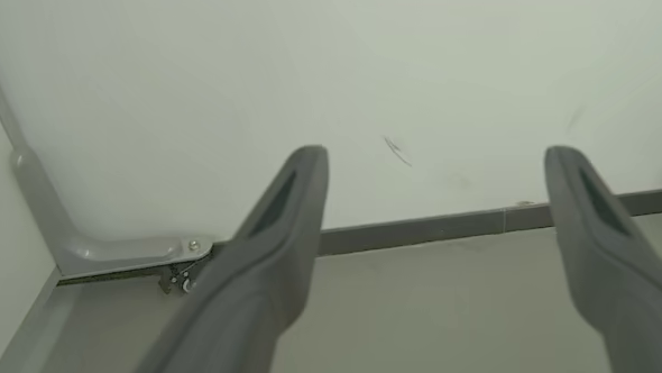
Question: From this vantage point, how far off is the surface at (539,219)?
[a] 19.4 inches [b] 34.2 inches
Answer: b

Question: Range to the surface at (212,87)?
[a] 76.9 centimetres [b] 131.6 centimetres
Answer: a

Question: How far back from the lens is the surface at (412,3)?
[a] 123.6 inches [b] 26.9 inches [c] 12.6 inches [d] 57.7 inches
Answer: b

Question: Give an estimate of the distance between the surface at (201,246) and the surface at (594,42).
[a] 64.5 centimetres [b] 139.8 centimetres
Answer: a

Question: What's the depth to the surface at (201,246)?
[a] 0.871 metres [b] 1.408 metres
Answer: a

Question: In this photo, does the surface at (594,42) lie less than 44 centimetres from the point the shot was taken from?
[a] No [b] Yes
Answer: a

